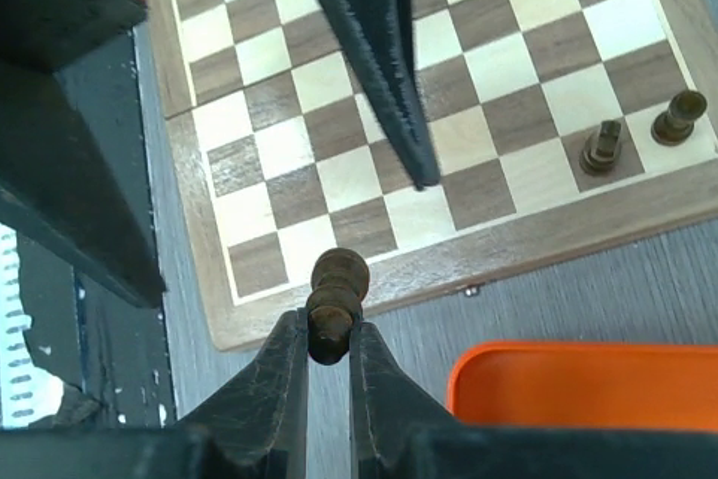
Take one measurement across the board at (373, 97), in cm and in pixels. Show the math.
Real span ≈ 28.6 cm
Endpoints: (173, 150), (706, 10)
Span in the image = √((706 - 173)² + (150 - 10)²) = 551 px
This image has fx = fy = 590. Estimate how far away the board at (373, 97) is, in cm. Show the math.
Depth = focal length × real span / span in the image = 590 × 28.6 / 551 = 30.6 cm
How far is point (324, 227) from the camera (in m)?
0.312
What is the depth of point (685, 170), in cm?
26.7
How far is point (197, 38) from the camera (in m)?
0.352
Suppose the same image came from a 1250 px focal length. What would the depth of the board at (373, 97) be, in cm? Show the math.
Depth = focal length × real span / span in the image = 1250 × 28.6 / 551 = 64.9 cm
